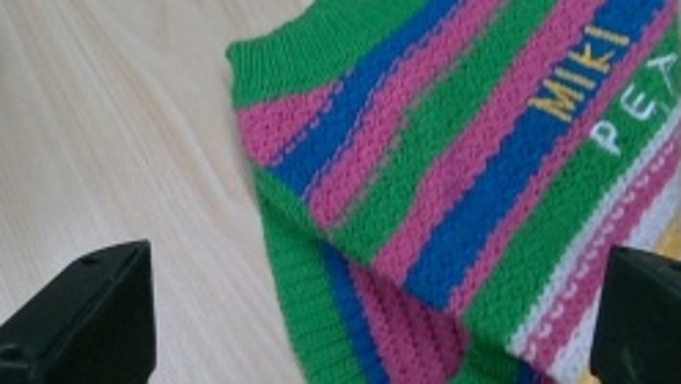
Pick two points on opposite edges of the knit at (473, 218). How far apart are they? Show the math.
Actual size ≈ 12.0 cm
Edges: (262, 218), (674, 218)
Size in the image = 674 - 262 = 412 px
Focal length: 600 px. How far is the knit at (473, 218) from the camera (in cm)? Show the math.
Distance from the camera = focal length · actual size / size in the image = 600 · 12.0 / 412 = 17.5 cm
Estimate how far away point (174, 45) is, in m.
0.23
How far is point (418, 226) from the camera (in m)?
0.17
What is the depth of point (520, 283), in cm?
15.2
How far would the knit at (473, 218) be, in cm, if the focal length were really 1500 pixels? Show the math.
Distance from the camera = focal length · actual size / size in the image = 1500 · 12.0 / 412 = 43.7 cm
